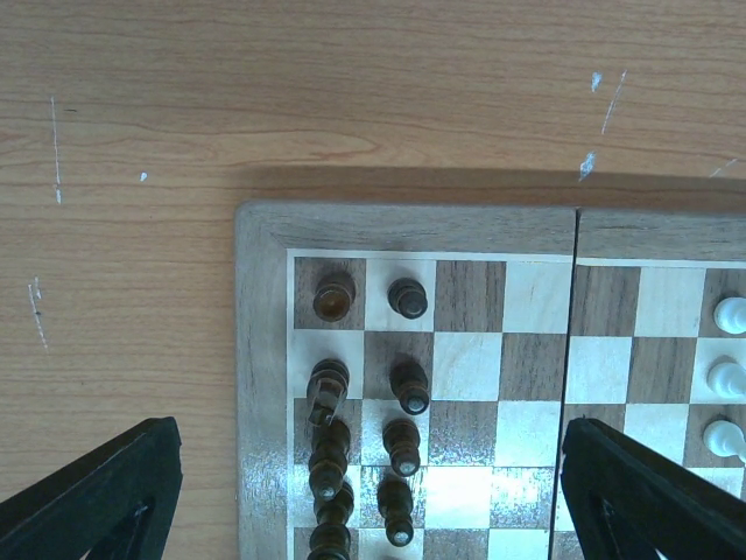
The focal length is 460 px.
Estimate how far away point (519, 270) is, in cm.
19.2
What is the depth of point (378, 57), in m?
0.20
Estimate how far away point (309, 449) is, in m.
0.20
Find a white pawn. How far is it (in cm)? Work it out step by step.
Position in the image: (731, 309)
Edge pixels: (730, 298), (730, 333)
Size in pixels = 333 − 298 = 35 px
True size ≈ 1.5 cm
Depth = focal length × true size / size in pixels = 460 × 1.5 / 35 = 19.7 cm
